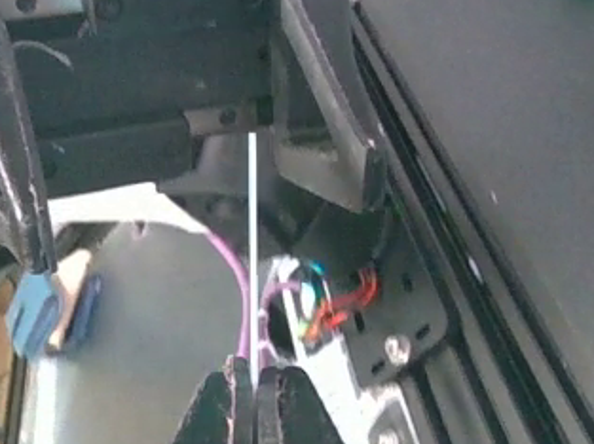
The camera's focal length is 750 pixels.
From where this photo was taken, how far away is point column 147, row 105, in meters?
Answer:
0.216 meters or so.
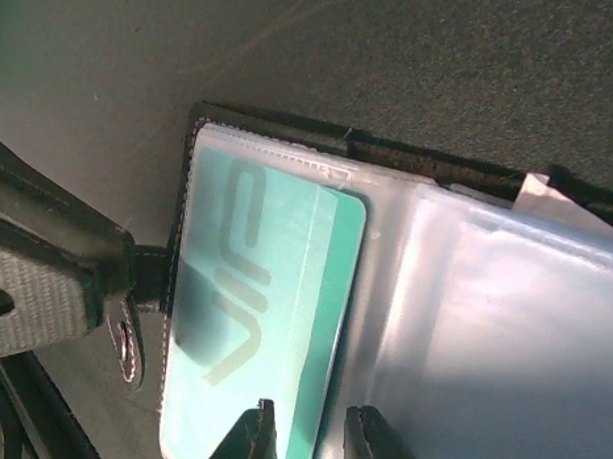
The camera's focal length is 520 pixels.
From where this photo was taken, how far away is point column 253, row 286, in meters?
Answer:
0.111 meters or so.
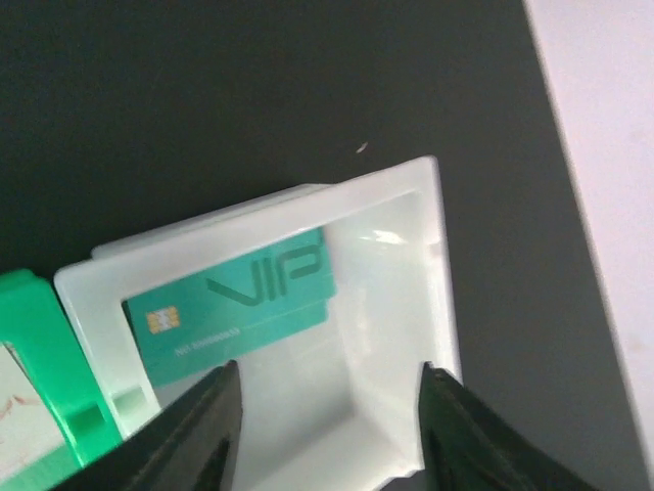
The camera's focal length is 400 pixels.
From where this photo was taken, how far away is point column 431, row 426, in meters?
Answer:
0.082 meters or so.
